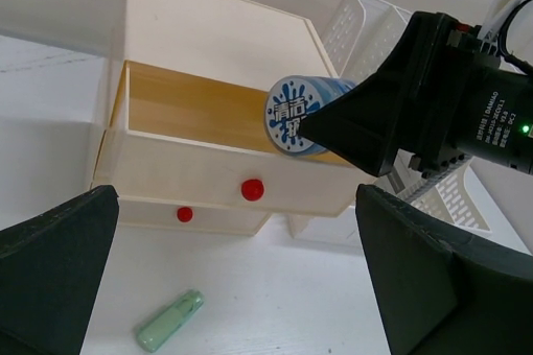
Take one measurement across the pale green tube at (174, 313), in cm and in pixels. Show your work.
Actual size ≈ 8.4 cm
Endpoints: (141, 345), (199, 291)
Apparent size = √((199 - 141)² + (345 - 291)²) = 79 px
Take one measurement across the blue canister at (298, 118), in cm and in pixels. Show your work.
Actual size ≈ 6.4 cm
Endpoints: (283, 152), (317, 77)
Apparent size = √((317 - 283)² + (152 - 77)²) = 82 px
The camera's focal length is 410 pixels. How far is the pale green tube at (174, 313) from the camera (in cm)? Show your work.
Distance from the camera = focal length × actual size / apparent size = 410 × 8.4 / 79 = 43.6 cm
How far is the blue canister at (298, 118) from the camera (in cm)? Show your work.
Distance from the camera = focal length × actual size / apparent size = 410 × 6.4 / 82 = 32.0 cm
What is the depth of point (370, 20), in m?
0.62
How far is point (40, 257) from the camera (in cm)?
9.5
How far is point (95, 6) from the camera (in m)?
0.65
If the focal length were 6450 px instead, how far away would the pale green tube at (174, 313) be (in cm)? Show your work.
Distance from the camera = focal length × actual size / apparent size = 6450 × 8.4 / 79 = 685.8 cm
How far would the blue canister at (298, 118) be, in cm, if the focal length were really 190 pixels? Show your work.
Distance from the camera = focal length × actual size / apparent size = 190 × 6.4 / 82 = 14.8 cm
